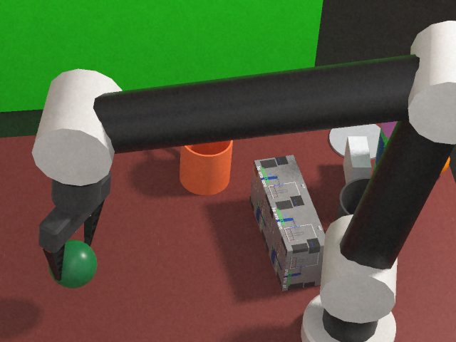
Please give distance of the box near (288, 221) from the ball near (77, 265).
[a] 0.57 m [b] 0.31 m [c] 1.05 m
=> [b] 0.31 m
Can you tell how far the ball near (77, 265) is from the camera?
[a] 0.37 m [b] 0.67 m [c] 2.19 m [d] 1.21 m
=> [c] 2.19 m
What is the direct line distance between the surface at (286, 275) and the surface at (411, 280)?
[a] 0.19 m [b] 0.28 m [c] 0.13 m [d] 0.40 m
=> [a] 0.19 m
Distance of the mug near (206, 167) relative to the surface at (455, 81)?
[a] 0.64 m [b] 1.37 m
=> [a] 0.64 m
Looking at this photo, is the box near (288, 221) or the surface at (393, 96) farther from where the picture was taken?
[a] the surface at (393, 96) [b] the box near (288, 221)
=> [b] the box near (288, 221)
How far is the surface at (177, 291) from the surface at (363, 204)?
[a] 0.26 m [b] 0.18 m [c] 0.13 m [d] 0.37 m
=> [d] 0.37 m
